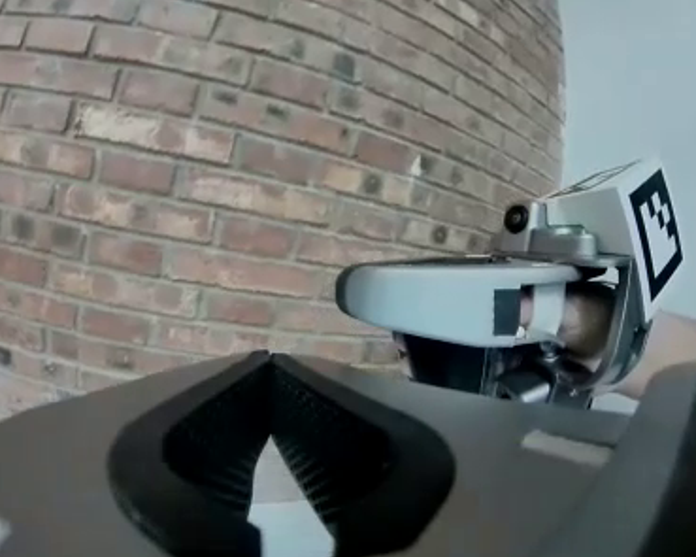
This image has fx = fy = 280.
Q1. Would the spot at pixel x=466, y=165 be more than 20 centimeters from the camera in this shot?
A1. yes

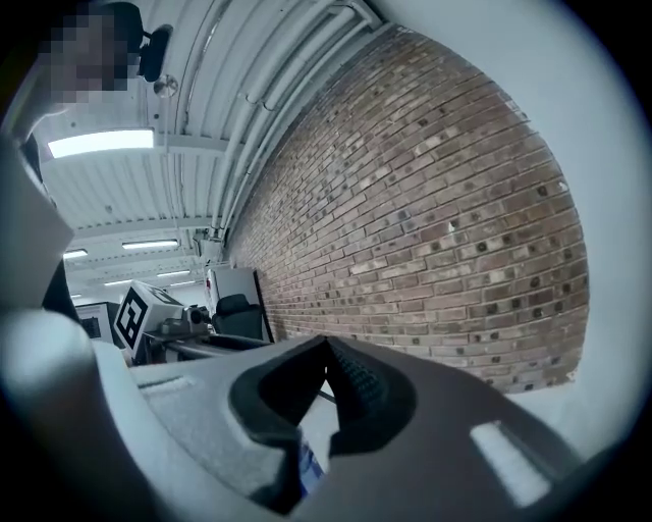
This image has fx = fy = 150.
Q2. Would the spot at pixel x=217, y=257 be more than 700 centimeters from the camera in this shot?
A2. no

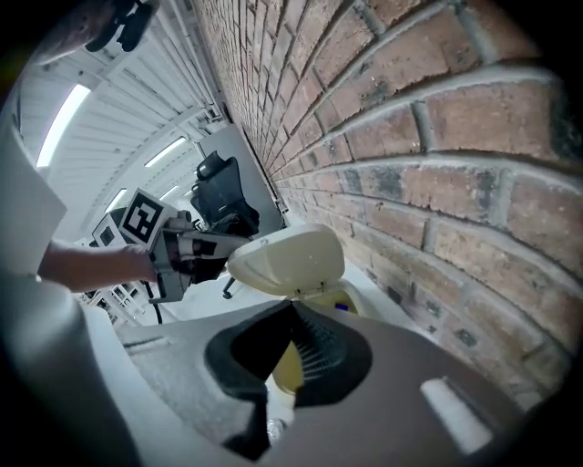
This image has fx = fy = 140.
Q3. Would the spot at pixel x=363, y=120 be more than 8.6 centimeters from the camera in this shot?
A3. yes

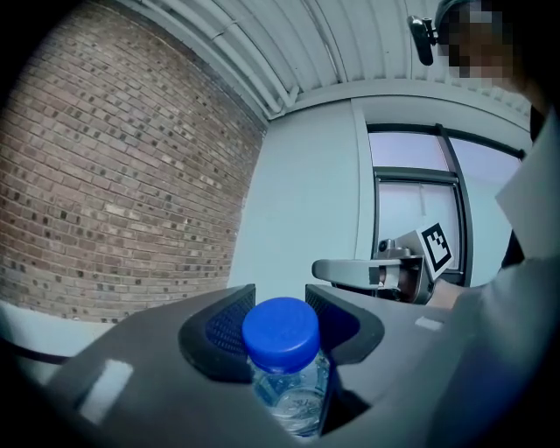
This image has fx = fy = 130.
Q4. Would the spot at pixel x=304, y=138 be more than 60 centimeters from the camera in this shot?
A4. yes

